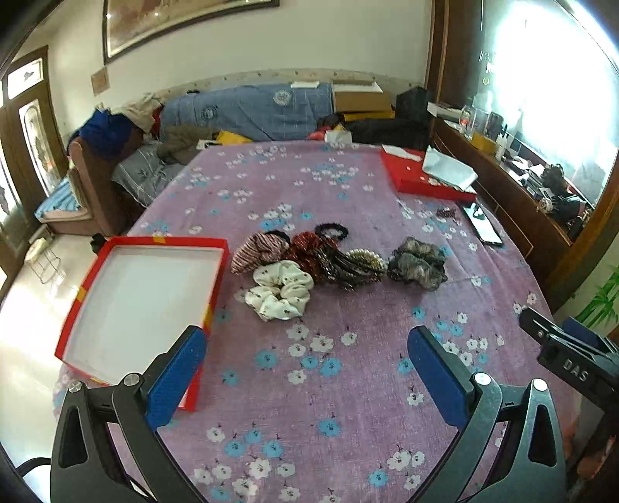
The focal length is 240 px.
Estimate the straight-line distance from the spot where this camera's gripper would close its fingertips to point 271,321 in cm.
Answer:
18.7

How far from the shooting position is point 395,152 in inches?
25.06

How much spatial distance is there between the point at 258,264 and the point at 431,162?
566mm

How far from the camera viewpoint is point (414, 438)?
0.193 metres

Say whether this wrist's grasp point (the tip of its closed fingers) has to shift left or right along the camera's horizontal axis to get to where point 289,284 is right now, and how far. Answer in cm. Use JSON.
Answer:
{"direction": "left", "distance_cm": 2.4}

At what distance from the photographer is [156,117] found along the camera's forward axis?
1484 millimetres

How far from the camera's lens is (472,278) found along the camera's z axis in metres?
0.356

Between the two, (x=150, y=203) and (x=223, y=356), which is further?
(x=150, y=203)

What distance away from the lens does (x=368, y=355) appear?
272 mm

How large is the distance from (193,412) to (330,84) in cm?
188.2

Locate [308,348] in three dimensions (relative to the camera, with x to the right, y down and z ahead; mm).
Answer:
(1, 111, 279)

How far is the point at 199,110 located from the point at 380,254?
185.0 centimetres

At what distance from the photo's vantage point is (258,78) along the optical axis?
58.12 inches

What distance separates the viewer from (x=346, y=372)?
25.7 cm

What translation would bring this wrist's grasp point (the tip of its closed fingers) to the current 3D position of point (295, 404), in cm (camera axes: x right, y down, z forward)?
(-1.4, 12.8, 9.9)

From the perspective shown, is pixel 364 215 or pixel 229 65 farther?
pixel 229 65

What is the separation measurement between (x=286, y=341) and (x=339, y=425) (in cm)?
12.4

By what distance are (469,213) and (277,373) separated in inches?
21.76

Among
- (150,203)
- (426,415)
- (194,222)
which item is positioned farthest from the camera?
(150,203)

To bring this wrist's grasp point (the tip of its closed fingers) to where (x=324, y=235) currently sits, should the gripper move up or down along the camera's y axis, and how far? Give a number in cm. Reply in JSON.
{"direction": "up", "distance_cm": 7.6}

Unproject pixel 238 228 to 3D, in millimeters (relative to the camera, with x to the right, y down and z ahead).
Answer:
(-130, -56, 430)

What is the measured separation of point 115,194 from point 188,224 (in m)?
1.641

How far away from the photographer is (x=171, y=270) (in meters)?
0.344

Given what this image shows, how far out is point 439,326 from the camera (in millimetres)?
297

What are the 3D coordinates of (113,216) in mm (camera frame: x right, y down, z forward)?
(-1579, -338, 1429)

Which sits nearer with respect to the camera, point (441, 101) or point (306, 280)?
point (306, 280)

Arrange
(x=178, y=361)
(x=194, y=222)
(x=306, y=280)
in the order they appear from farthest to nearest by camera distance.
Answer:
1. (x=194, y=222)
2. (x=306, y=280)
3. (x=178, y=361)
